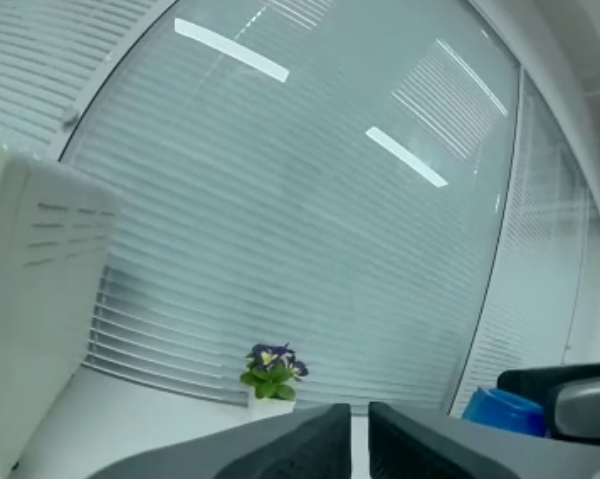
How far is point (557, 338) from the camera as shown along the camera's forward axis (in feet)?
2.78

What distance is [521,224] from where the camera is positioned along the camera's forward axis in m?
0.74

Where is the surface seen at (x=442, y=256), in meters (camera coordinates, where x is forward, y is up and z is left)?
(0.607, -0.038, -0.380)

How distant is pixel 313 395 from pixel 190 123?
59.3 cm

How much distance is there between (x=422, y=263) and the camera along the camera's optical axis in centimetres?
58.7

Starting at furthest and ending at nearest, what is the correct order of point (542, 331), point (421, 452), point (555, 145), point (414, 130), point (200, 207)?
point (555, 145), point (542, 331), point (414, 130), point (200, 207), point (421, 452)

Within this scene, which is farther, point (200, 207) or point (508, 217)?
point (508, 217)

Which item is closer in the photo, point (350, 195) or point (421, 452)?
point (421, 452)

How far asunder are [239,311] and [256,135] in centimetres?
33.4

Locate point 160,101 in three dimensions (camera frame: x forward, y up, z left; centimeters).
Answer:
(44.4, 25.5, 26.4)

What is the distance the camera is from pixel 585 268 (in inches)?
40.52

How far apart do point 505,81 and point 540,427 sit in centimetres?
125.2

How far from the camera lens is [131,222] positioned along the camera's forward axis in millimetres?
426

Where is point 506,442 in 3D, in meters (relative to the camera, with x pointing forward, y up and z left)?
(0.042, -0.058, -0.056)

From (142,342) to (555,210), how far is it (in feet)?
5.41

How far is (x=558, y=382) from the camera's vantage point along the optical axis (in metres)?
0.11

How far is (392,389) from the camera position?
542mm

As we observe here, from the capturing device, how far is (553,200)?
2.864 feet

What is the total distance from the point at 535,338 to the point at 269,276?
1.19 metres

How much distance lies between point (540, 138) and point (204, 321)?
4.972 ft

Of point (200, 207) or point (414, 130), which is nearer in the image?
point (200, 207)

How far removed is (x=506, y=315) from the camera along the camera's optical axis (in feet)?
2.25

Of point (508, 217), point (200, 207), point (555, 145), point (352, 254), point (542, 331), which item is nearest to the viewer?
point (200, 207)
